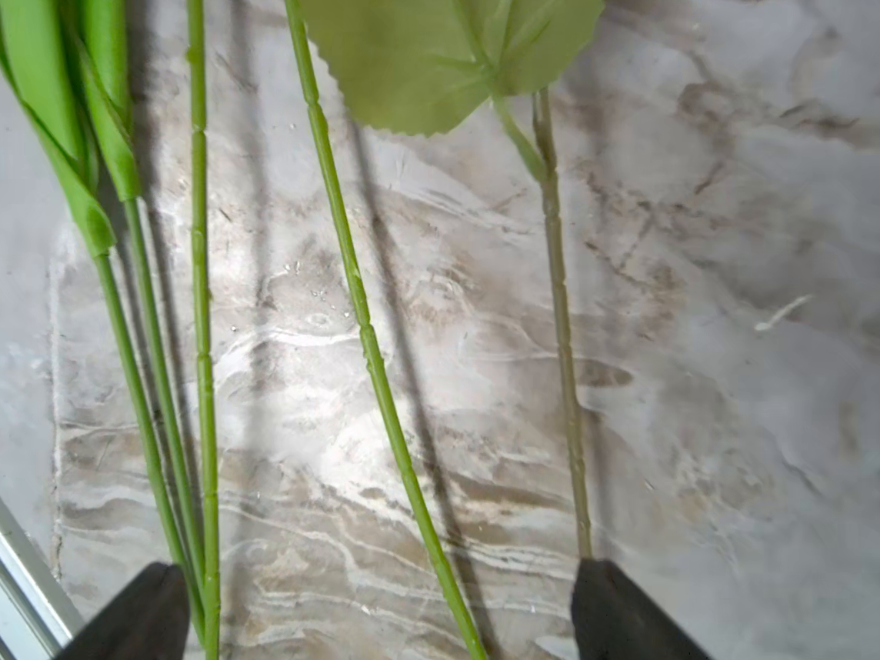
Query: Fingertips to the rose stem located at (355,282): how far (centimetres)? Reply in plain English.
Result: The separation between the fingertips and the rose stem located at (355,282) measures 9.3 cm.
